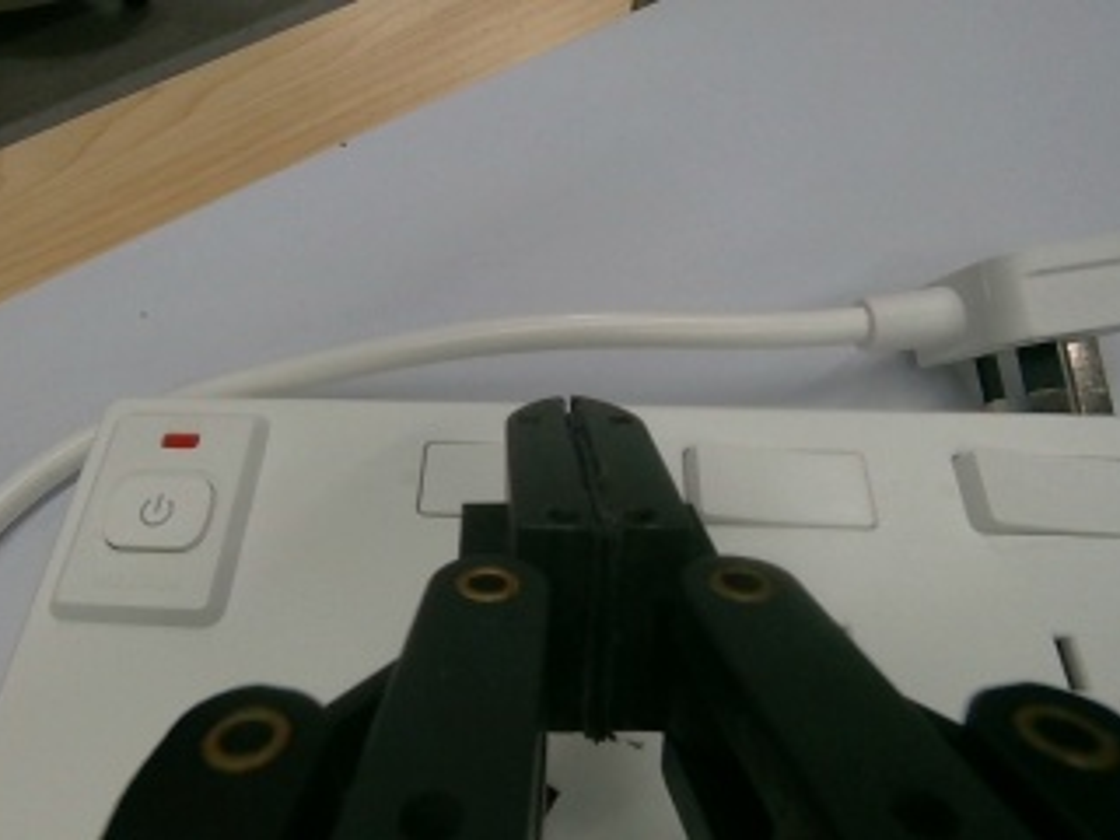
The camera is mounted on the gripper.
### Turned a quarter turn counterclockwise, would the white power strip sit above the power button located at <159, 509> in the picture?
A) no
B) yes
B

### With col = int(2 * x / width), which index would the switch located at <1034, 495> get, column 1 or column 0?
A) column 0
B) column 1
B

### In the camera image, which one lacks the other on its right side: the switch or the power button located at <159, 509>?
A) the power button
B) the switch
B

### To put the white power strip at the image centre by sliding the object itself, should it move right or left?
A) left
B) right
A

